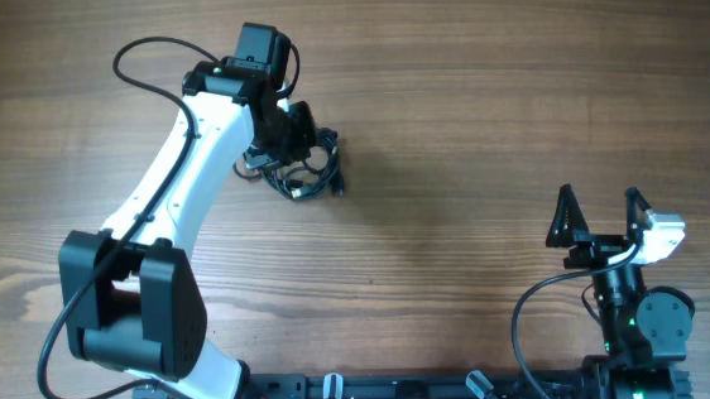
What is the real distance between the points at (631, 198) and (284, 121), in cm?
45.7
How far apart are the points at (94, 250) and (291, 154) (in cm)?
33.8
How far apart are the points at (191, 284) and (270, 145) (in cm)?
27.9
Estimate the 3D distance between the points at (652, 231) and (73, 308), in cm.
63.6
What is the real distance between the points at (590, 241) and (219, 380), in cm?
45.1
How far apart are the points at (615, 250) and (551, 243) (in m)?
0.076
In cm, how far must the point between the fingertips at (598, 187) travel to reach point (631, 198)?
5.0
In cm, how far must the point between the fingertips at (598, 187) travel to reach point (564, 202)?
5.5
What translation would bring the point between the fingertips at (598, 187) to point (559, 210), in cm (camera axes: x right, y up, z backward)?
-5.5, -2.9, 1.5
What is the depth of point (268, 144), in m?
0.700
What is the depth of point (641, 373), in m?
0.648
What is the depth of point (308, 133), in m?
0.742
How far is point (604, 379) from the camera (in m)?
0.644
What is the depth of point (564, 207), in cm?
72.9
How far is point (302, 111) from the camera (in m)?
0.750
